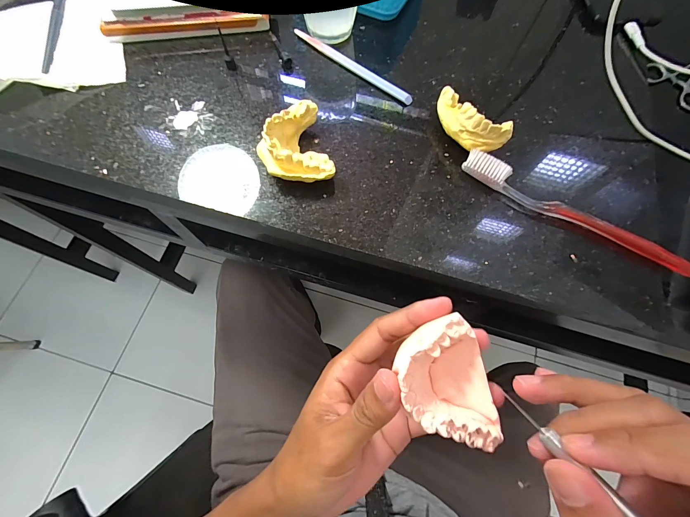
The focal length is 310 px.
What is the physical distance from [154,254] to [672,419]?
2.988 ft

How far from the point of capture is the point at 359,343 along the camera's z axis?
19.4 centimetres

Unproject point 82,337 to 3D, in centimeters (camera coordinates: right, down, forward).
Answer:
(-102.0, 30.5, 119.4)

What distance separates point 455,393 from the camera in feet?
0.550

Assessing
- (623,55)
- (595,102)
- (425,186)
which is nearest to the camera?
(425,186)

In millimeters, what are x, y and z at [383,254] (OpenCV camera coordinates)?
(29, -3, 235)

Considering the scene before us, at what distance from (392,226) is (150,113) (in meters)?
0.235

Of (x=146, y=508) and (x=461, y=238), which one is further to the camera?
(x=146, y=508)

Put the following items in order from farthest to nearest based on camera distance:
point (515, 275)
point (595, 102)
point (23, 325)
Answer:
point (23, 325) → point (595, 102) → point (515, 275)

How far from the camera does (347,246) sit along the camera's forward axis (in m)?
0.236

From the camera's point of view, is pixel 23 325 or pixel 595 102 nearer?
pixel 595 102

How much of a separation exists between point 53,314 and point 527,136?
1537 millimetres

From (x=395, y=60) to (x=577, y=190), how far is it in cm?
20.6

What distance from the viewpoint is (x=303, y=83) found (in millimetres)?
290

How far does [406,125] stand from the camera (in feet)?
0.909

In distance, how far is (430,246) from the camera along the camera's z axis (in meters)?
0.237

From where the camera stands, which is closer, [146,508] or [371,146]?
[371,146]

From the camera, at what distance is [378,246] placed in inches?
9.31

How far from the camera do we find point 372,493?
336mm

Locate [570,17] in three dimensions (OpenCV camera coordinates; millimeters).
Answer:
(243, -260, 331)

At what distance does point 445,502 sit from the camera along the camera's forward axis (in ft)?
1.233

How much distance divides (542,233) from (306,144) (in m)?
0.207
